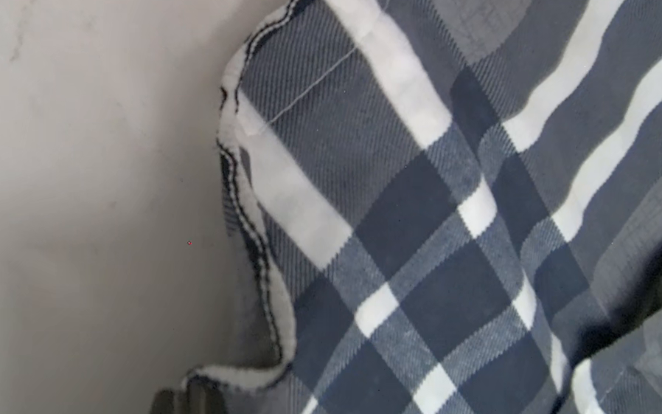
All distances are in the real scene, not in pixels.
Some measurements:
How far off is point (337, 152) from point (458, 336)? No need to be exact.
approx. 7 cm

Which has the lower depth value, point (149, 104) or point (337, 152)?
point (149, 104)

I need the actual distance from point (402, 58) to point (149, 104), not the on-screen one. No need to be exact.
approx. 7 cm

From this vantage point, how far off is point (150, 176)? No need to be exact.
approx. 11 cm

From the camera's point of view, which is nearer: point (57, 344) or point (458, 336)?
point (57, 344)

